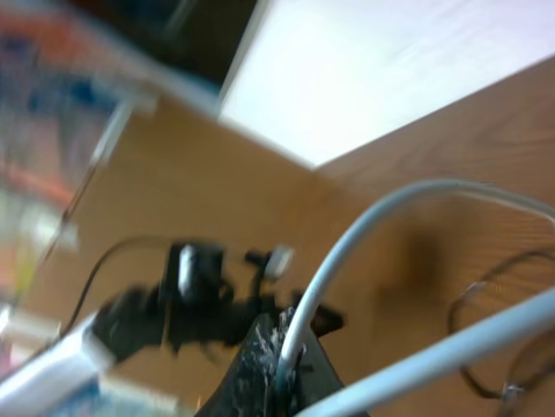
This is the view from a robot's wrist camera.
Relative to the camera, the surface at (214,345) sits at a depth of 45.1cm.
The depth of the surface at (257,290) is 51.0cm.
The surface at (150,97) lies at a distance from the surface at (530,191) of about 100.4cm.
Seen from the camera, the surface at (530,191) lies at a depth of 42.1cm.
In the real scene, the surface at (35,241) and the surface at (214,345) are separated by 94.2cm, point to point.
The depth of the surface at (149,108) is 110.8cm.
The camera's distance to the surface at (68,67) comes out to 108.5cm.
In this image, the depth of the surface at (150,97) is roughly 111.1cm.
